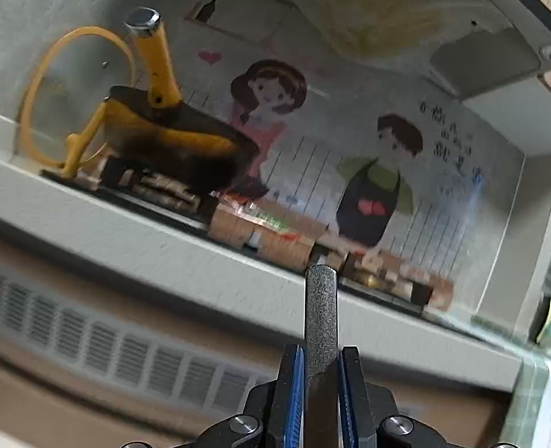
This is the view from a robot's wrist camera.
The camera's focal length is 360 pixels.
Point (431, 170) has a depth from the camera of 1.02 m.
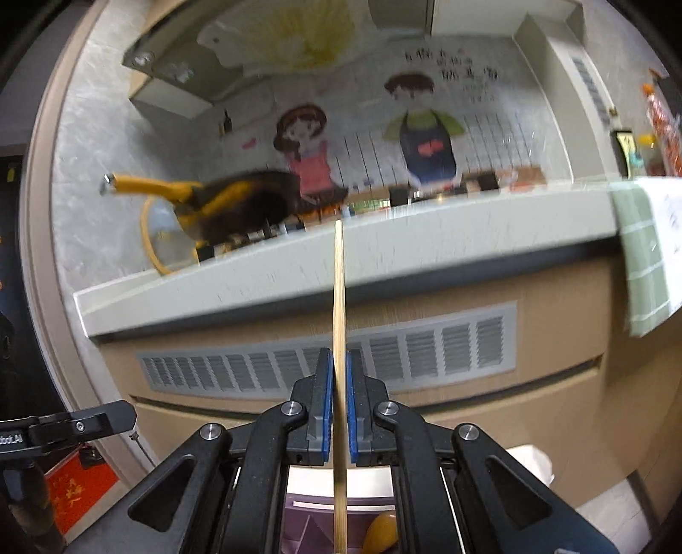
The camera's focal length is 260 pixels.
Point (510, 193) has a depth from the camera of 0.18 m.
